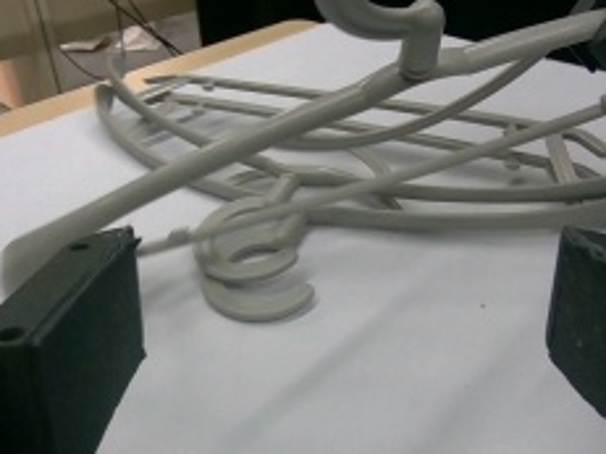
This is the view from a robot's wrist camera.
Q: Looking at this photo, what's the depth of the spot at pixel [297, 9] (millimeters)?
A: around 1475 mm
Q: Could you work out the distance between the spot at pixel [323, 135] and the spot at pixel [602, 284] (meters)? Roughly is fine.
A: around 0.34 m
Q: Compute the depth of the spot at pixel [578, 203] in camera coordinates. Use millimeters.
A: around 330 mm
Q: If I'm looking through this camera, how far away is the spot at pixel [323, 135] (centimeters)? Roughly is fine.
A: around 42 cm
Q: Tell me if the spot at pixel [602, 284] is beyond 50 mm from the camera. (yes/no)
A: yes
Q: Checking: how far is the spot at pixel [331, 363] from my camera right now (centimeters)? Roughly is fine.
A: around 26 cm
